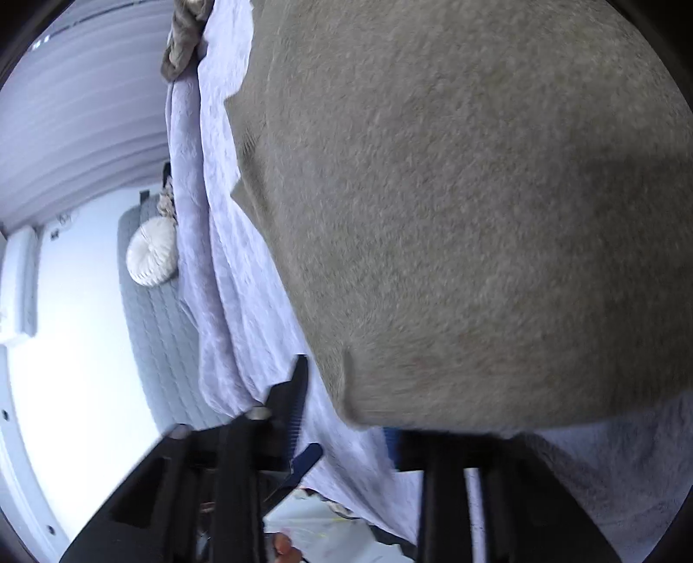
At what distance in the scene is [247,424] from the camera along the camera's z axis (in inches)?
2.85

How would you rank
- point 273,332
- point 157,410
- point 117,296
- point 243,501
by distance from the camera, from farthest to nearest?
point 117,296 > point 157,410 > point 273,332 > point 243,501

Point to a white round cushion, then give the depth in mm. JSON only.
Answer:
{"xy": [151, 257], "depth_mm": 1047}

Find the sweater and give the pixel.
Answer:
(454, 216)

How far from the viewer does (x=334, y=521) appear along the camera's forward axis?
100.8cm

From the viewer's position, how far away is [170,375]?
99.4 cm

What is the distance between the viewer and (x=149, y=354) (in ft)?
3.307

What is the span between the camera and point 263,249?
0.833 feet

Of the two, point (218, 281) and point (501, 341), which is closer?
point (501, 341)

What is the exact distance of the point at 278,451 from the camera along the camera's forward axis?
0.065 meters

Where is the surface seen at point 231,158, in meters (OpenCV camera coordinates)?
(-0.125, -0.157, 0.261)

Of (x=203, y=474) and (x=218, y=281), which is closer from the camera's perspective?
(x=203, y=474)

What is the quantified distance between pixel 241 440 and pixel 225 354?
0.576 metres

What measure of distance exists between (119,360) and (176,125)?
4.083ft

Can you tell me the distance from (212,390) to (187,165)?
64.6 cm

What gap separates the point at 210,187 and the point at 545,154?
45.7 cm

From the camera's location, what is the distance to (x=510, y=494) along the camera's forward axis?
44 millimetres

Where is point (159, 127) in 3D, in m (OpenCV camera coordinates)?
(-1.196, -1.106, 1.191)

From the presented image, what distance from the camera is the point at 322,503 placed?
1.061 m
